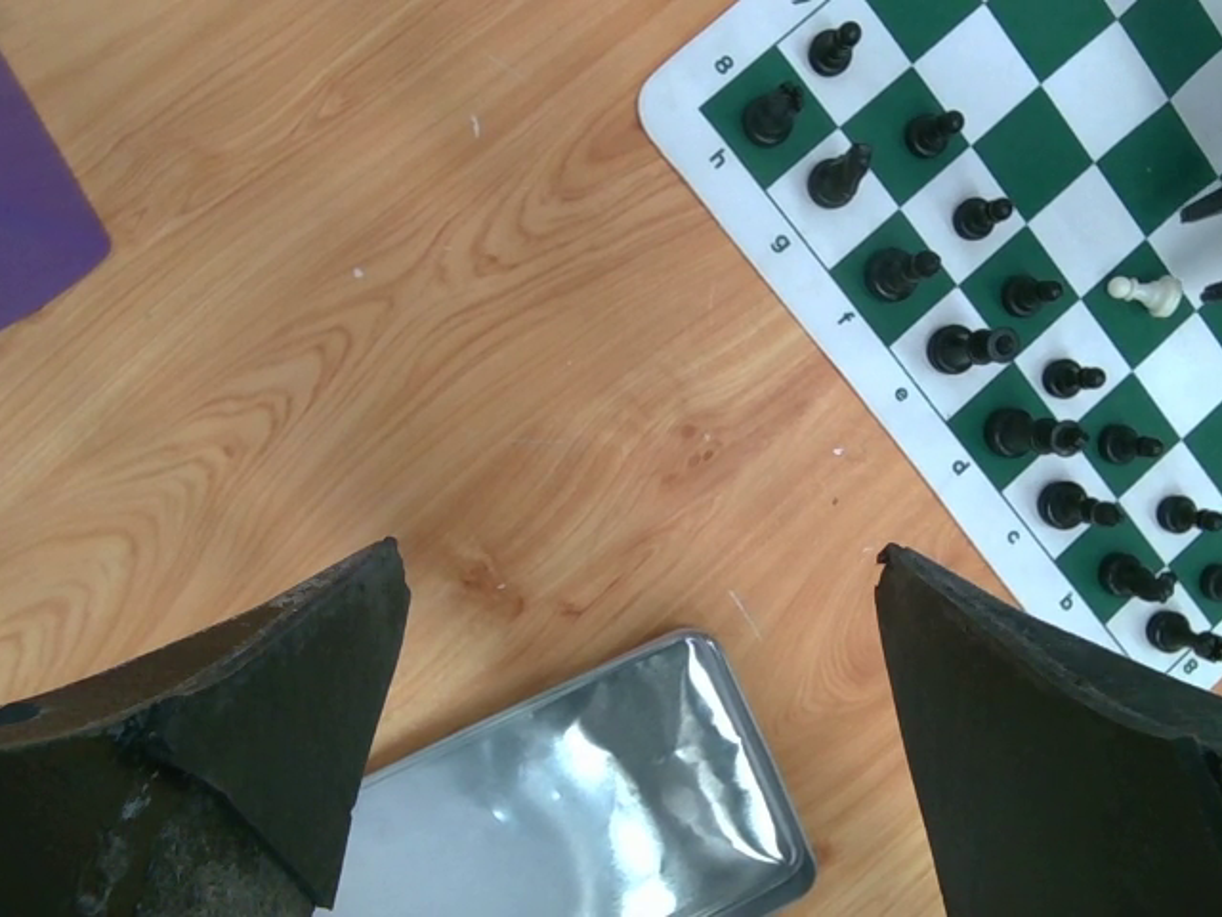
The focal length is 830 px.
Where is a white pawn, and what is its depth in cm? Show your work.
Location: (1159, 295)
Edges: (1117, 298), (1182, 298)
Size in the image = 1182 - 1117 = 65 px
Physical size ~ 2.6 cm
Distance = focal length * physical size / size in the image = 830 * 2.6 / 65 = 33.2 cm
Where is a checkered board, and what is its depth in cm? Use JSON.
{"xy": [1131, 100], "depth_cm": 31.8}
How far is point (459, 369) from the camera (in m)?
0.29
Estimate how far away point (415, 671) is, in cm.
29.6
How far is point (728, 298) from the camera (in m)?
0.30
